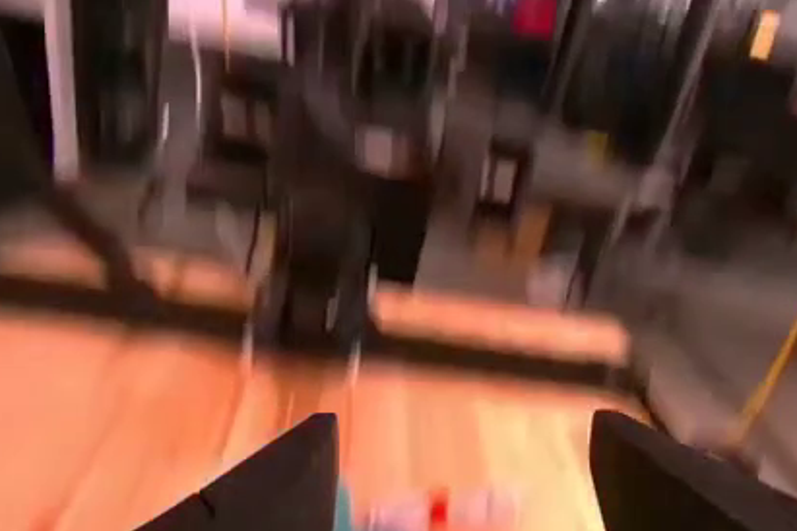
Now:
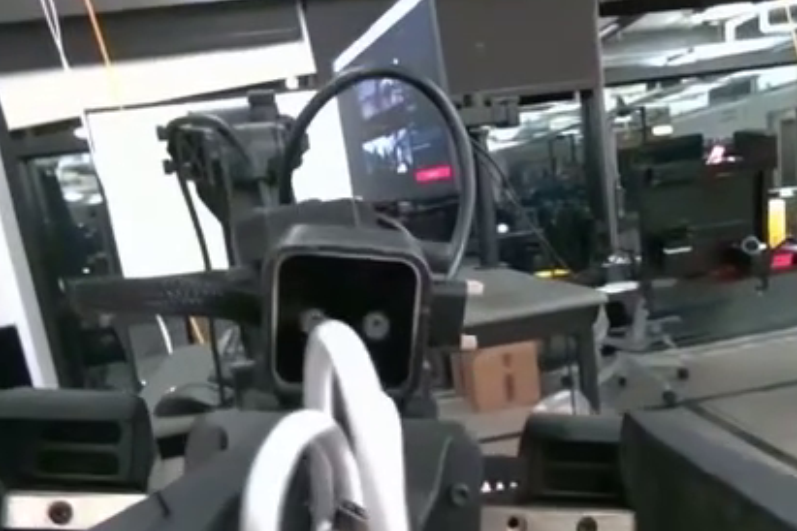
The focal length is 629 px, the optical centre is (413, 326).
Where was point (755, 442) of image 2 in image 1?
[711, 377]
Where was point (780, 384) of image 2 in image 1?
[758, 335]
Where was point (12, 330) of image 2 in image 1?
[39, 23]
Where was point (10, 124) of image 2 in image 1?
out of view
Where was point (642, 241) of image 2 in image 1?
[697, 155]
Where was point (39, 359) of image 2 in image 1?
[61, 68]
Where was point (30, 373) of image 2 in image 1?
[49, 75]
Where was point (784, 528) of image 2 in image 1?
on the gripper
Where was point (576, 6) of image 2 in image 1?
out of view
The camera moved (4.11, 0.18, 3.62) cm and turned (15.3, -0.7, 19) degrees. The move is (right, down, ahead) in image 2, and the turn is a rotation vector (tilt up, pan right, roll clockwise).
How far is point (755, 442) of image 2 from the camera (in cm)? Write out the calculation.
In image 1: (711, 377)
Lens distortion: small
Corrected for the turn = (711, 377) rotated by (-15.3, 0.7, -19) degrees = (760, 443)
Shift in x = 760 - 755 = 5 px, too small to triangulate
Depth by eye ≈ 255.5 cm
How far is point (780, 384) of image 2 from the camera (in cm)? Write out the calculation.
In image 1: (758, 335)
Lens distortion: small
Corrected for the turn = (758, 335) rotated by (-15.3, 0.7, -19) degrees = (785, 386)
Shift in x = 785 - 780 = 5 px, too small to triangulate
Depth by eye ≈ 310.4 cm
